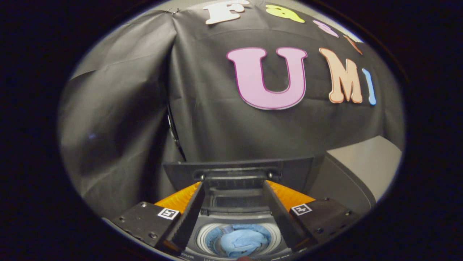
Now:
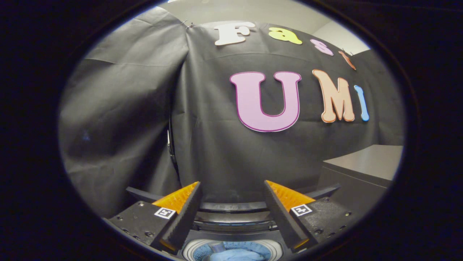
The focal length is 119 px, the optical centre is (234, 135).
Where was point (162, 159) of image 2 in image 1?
[167, 149]
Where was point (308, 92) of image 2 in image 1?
[315, 70]
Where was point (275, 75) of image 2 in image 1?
[278, 51]
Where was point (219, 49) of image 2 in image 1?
[211, 27]
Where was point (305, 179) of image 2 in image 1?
[309, 158]
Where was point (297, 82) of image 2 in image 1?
[303, 58]
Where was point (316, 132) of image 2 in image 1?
[323, 111]
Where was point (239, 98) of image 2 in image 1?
[239, 75]
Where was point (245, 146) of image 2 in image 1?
[249, 126]
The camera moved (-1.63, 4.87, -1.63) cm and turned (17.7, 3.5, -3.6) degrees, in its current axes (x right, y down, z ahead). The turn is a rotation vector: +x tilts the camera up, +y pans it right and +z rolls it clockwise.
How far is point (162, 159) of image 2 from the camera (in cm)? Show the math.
Same point in image 1: (167, 149)
Lens distortion: too large to triangulate
Depth by eye ≈ 36.7 cm
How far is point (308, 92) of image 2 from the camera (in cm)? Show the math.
Same point in image 1: (315, 70)
Lens distortion: too large to triangulate
Depth by eye ≈ 41.3 cm
